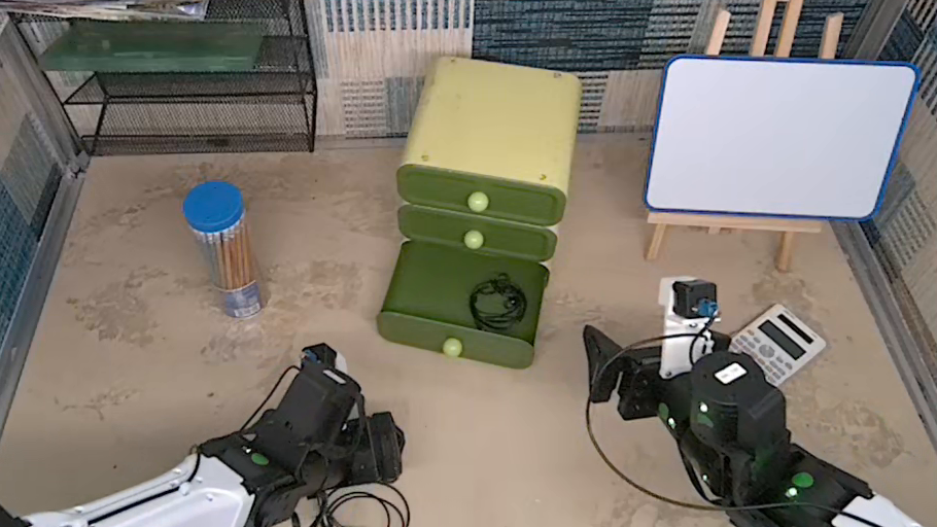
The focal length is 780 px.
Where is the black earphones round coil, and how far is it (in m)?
(495, 302), 1.033 m
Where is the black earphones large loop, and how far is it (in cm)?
(475, 294), 103.5 cm
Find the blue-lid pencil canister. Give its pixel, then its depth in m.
(214, 211), 0.887 m
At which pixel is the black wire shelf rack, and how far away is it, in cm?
(237, 77), 116.8 cm
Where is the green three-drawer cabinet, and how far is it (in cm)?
(483, 175), 88.9 cm
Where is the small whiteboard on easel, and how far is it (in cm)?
(741, 142), 99.6 cm
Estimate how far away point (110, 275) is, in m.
1.087
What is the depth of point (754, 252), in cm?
108.3
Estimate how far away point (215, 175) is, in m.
1.202
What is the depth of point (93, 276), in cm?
108.6
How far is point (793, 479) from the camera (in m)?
0.620
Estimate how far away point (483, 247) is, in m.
0.968
